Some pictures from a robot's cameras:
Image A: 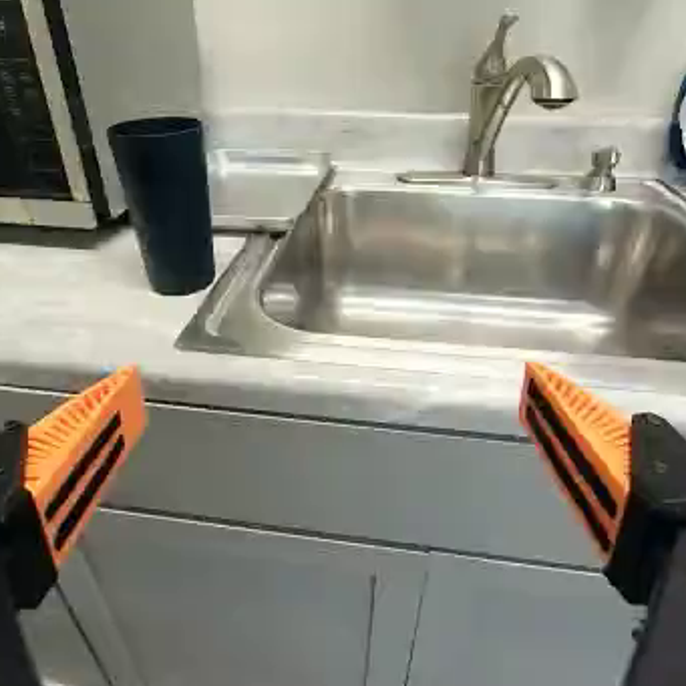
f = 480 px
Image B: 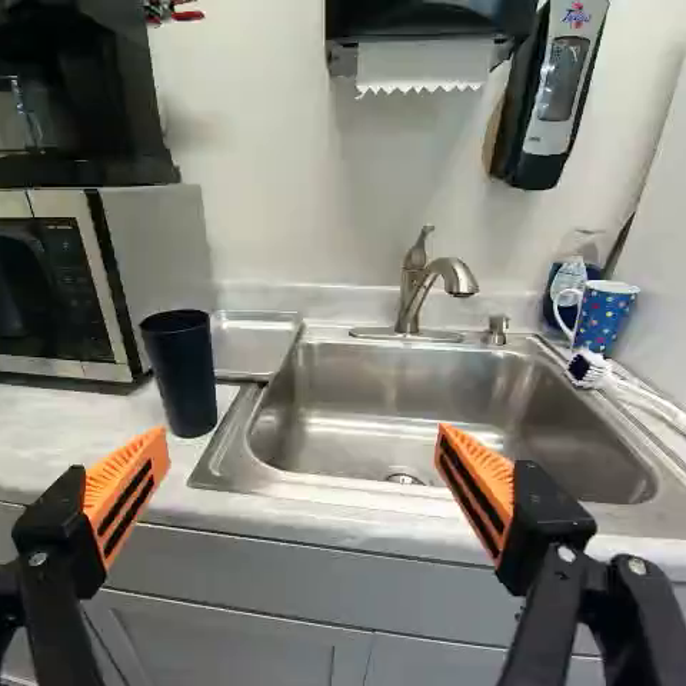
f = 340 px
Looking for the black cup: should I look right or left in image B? left
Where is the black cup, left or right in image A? left
